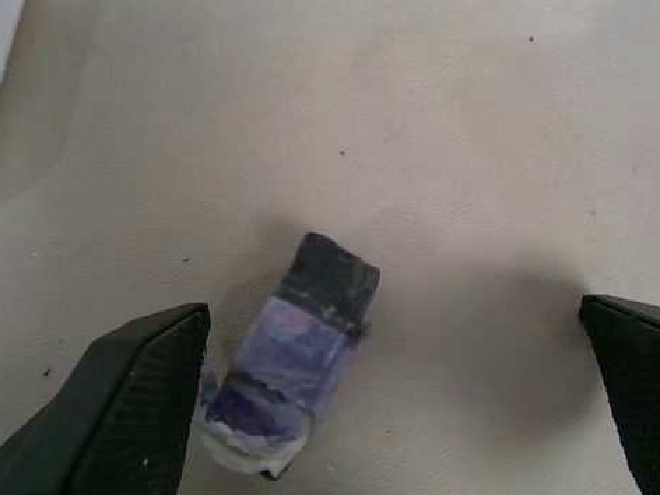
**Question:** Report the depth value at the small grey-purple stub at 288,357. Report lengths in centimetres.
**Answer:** The estimated depth of the small grey-purple stub at 288,357 from the camera is 8.7 centimetres.

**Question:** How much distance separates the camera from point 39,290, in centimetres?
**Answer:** The range from the camera to point 39,290 is 10.9 centimetres.

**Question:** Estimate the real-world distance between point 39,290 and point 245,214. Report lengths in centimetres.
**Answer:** Point 39,290 and point 245,214 are 4.2 centimetres apart.

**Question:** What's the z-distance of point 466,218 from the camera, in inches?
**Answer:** From where the picture was taken, point 466,218 is about 4.2 inches away.

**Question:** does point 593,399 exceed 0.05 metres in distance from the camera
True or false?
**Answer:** true

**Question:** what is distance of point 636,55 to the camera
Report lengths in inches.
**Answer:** The distance between the lens and point 636,55 is 4.4 inches.

